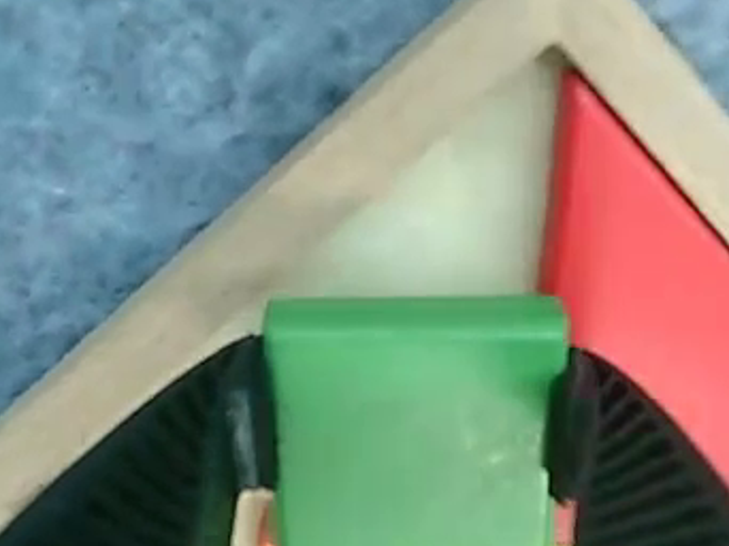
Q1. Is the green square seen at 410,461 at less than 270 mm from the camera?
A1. Yes.

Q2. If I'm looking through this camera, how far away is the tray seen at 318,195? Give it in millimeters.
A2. 120 mm.

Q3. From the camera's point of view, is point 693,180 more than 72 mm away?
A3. Yes.

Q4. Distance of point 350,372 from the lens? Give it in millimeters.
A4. 119 mm.

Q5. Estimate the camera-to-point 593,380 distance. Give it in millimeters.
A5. 113 mm.

